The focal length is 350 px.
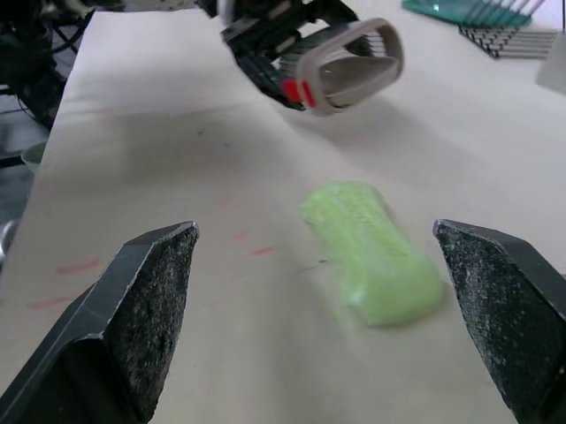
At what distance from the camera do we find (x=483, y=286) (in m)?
0.079

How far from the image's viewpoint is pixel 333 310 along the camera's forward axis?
15.4 centimetres

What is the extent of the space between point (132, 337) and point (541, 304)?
0.075 metres

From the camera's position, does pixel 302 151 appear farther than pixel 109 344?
Yes

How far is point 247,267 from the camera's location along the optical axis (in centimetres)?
17.3

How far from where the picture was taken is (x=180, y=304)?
0.087 m

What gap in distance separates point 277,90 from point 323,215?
0.115 meters

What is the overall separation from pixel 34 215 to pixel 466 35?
0.596 metres

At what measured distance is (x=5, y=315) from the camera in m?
0.154

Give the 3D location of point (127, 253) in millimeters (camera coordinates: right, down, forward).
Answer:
(-33, 9, 72)

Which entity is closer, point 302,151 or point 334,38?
point 334,38

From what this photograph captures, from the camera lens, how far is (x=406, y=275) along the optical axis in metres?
0.148

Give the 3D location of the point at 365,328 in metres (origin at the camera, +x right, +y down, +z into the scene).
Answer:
(0.035, 0.050, 0.147)

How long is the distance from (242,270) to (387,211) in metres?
0.097

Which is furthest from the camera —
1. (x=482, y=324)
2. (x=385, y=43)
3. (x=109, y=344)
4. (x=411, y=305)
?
(x=385, y=43)

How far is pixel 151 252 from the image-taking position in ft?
0.238

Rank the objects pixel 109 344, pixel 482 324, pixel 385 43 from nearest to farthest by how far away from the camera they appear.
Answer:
1. pixel 109 344
2. pixel 482 324
3. pixel 385 43

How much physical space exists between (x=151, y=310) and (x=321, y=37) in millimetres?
210

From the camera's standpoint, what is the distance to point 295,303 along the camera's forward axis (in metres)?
0.157

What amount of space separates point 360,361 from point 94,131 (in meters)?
0.275

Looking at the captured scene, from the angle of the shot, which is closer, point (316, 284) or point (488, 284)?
point (488, 284)

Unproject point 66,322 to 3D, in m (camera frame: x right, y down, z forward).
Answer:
(-0.037, 0.019, 0.058)

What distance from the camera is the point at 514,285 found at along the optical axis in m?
0.068
